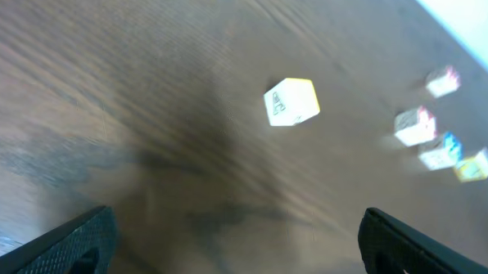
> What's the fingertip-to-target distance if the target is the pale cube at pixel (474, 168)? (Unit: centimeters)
40.9
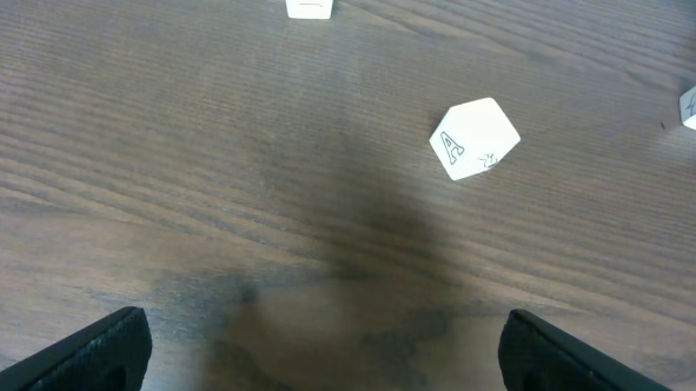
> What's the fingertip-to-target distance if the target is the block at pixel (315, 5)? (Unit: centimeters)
22.7
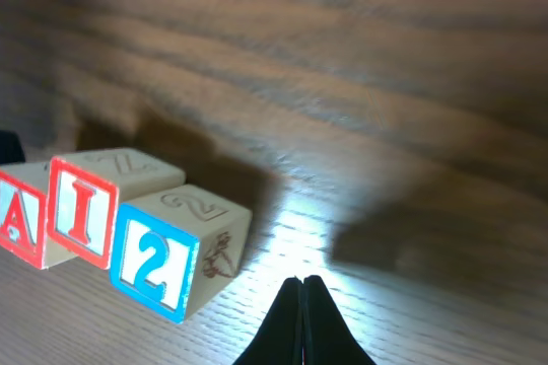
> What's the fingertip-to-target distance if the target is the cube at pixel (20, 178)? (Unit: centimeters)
10.3
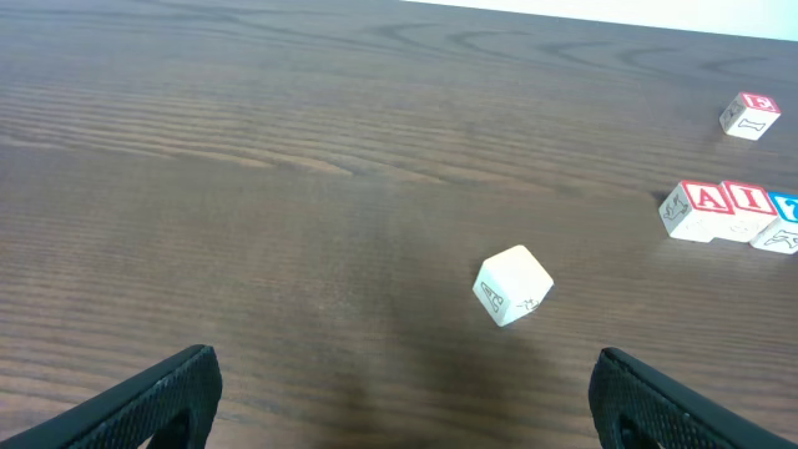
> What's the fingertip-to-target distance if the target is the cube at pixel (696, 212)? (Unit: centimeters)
27.4
